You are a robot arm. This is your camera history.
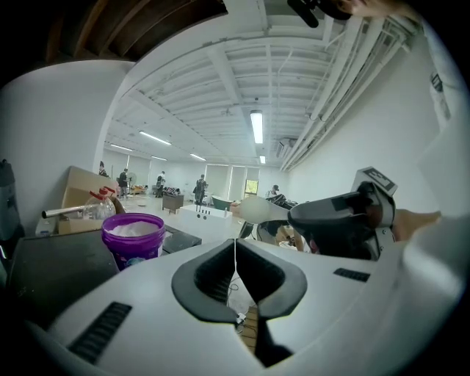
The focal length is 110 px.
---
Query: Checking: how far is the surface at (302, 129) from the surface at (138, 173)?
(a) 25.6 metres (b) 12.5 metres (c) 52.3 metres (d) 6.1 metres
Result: (d)
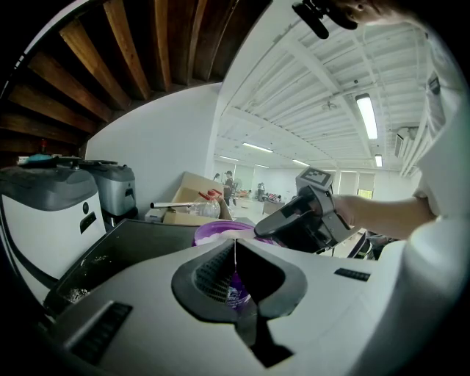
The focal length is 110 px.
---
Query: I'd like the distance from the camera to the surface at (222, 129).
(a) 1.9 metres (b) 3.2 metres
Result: (b)
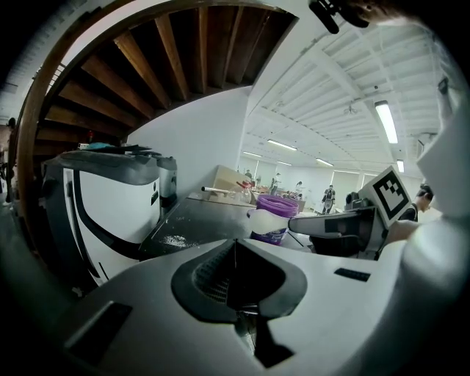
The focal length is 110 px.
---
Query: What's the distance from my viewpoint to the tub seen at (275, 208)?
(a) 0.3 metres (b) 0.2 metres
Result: (a)
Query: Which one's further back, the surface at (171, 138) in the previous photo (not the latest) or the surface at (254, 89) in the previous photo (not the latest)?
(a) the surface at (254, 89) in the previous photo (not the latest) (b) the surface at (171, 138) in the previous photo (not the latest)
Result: (a)
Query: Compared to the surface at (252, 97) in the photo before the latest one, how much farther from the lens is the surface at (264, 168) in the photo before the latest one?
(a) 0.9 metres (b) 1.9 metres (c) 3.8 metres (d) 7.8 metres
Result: (c)
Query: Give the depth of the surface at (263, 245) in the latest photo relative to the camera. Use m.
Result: 0.1 metres
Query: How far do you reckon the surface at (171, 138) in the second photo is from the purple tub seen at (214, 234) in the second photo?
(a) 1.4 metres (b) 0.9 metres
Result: (a)
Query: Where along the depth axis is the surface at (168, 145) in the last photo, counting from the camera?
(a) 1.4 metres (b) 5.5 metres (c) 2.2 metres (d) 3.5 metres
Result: (a)
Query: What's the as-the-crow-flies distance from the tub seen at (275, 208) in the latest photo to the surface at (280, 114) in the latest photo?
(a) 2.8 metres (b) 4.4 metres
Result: (a)
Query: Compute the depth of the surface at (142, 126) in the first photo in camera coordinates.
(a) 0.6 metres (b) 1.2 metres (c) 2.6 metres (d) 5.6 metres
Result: (c)
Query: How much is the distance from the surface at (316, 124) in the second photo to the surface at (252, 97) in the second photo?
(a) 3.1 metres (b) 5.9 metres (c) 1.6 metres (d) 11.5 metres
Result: (c)
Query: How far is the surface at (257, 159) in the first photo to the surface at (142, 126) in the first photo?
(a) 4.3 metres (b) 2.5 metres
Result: (a)
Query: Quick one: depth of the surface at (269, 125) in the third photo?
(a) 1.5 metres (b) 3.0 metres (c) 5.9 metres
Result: (b)
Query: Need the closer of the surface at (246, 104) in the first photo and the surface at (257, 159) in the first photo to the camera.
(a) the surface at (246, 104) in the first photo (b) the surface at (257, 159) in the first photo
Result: (a)
